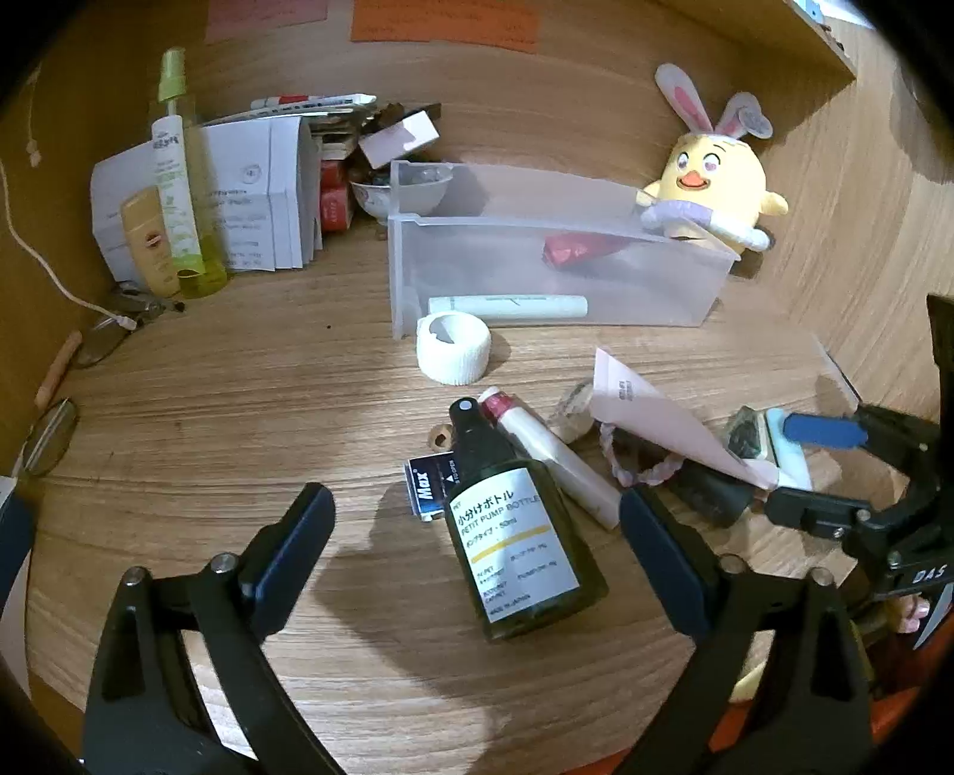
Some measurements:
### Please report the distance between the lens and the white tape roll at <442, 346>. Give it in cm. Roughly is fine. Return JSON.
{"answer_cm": 18}

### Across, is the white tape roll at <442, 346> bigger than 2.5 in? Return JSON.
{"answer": false}

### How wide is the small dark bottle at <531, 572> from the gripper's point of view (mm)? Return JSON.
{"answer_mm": 37}

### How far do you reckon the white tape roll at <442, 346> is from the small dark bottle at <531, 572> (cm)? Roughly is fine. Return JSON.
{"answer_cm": 12}

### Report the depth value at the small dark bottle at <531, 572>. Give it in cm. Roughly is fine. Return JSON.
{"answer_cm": 9}

